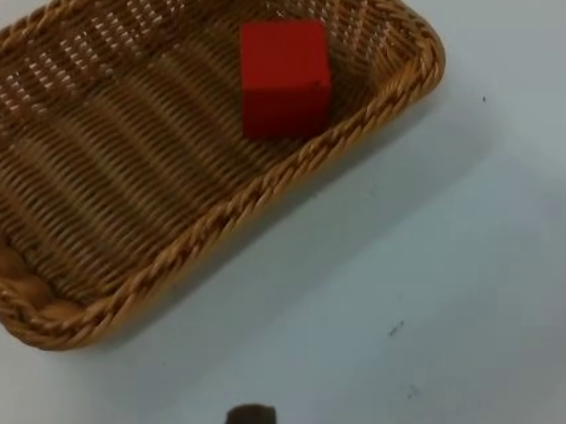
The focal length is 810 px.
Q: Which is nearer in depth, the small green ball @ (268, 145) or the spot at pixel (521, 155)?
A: Small green ball not visible.
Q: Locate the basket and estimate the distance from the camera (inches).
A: (214, 227), 16.4 in
